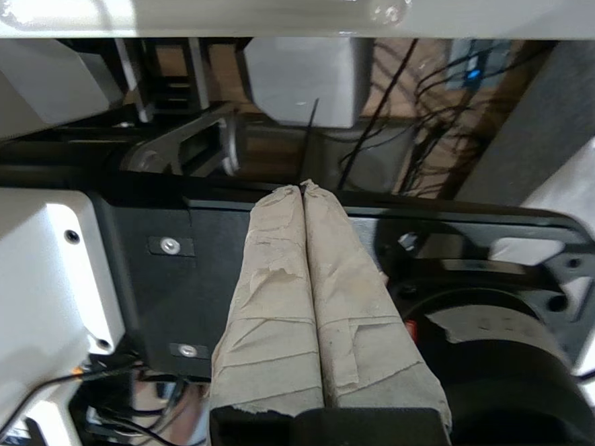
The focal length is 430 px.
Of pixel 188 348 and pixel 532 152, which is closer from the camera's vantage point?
pixel 188 348

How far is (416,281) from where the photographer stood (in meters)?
0.263

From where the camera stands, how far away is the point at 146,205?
0.984ft

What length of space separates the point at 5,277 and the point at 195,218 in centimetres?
12.5

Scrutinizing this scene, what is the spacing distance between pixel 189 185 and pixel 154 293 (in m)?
0.094

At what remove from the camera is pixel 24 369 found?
0.277 metres

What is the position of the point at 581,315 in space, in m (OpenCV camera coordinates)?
(0.182, 0.059, 0.291)

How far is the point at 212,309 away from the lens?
33.5cm

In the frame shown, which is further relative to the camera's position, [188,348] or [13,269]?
[188,348]

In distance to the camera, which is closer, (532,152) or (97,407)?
(97,407)

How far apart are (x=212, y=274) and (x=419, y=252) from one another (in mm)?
147

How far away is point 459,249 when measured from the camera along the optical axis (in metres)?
0.289

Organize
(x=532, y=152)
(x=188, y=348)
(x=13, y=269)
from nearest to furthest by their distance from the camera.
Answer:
(x=13, y=269) → (x=188, y=348) → (x=532, y=152)

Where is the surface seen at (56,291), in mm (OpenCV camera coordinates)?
(-174, 49, 299)

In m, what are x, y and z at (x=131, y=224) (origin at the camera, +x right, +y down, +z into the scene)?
(-0.121, 0.001, 0.307)

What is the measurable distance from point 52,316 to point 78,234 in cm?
6.2

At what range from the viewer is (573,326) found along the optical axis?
0.967 feet

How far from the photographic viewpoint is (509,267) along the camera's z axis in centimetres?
28.3

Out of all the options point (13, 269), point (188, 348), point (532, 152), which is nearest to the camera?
point (13, 269)

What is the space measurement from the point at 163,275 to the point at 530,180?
0.623 meters

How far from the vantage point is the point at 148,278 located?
32.7 cm

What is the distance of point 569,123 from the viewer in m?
0.644

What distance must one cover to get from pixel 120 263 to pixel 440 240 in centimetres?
23.1
